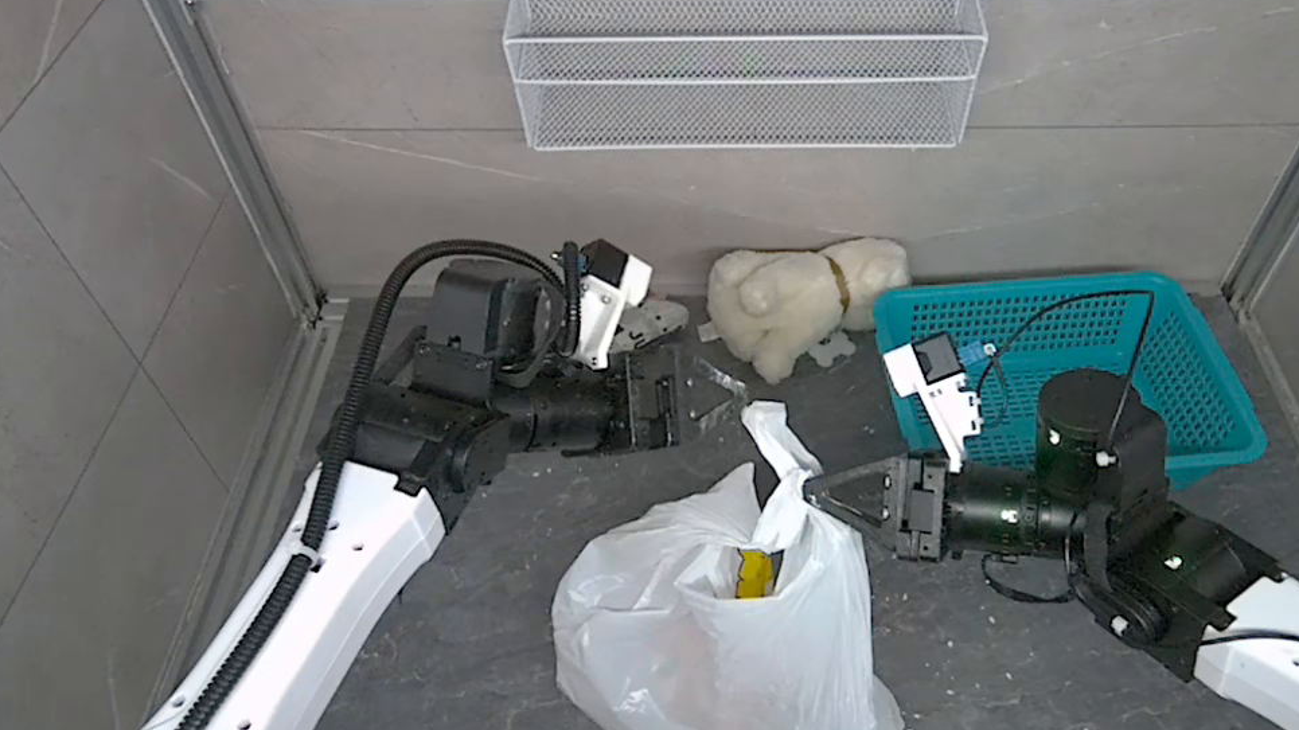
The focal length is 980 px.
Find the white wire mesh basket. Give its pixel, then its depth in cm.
(787, 74), 95.7 cm
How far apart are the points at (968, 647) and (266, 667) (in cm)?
67.0
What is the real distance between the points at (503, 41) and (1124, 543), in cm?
65.0
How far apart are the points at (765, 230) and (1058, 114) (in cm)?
35.7
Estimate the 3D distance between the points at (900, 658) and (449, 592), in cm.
44.4
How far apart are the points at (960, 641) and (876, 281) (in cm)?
40.4
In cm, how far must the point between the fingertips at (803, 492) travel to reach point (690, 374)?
11.8
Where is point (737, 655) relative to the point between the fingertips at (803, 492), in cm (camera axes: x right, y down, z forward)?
-4.6, 12.1, 2.8
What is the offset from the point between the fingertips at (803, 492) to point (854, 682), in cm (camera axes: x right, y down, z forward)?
3.9, 13.9, 2.3
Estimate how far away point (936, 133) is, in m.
0.970
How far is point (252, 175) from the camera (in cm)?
109.5
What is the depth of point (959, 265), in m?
1.227
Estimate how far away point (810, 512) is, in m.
0.686
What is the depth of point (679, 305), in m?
1.178
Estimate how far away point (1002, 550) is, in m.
0.629
